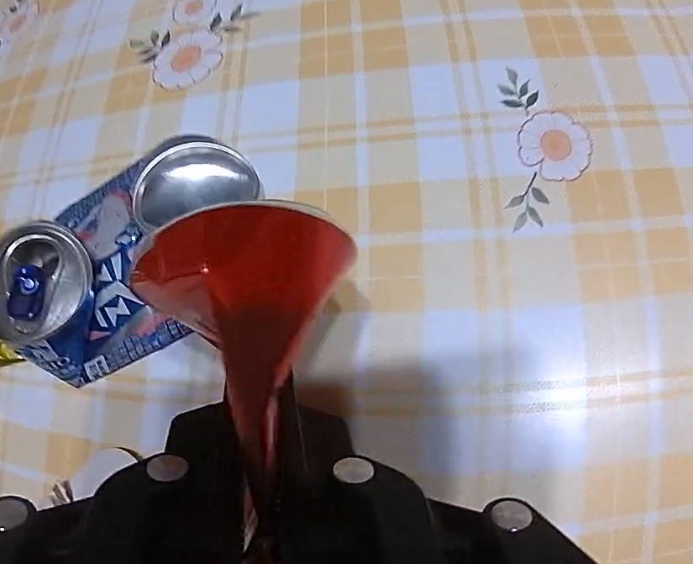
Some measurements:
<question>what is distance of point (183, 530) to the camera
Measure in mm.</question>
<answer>The z-distance from the camera to point (183, 530) is 70 mm.</answer>
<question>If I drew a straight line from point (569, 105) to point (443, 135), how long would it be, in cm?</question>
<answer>Measured in 3D, the distance from point (569, 105) to point (443, 135) is 5.6 cm.</answer>
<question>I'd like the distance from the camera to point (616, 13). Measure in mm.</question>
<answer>Point (616, 13) is at a depth of 192 mm.</answer>
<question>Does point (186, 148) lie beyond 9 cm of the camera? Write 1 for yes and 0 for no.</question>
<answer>1</answer>
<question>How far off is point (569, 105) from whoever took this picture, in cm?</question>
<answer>From the viewpoint of this photo, point (569, 105) is 18.6 cm away.</answer>
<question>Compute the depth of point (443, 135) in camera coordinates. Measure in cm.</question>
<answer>Point (443, 135) lies at roughly 19.3 cm from the camera.</answer>
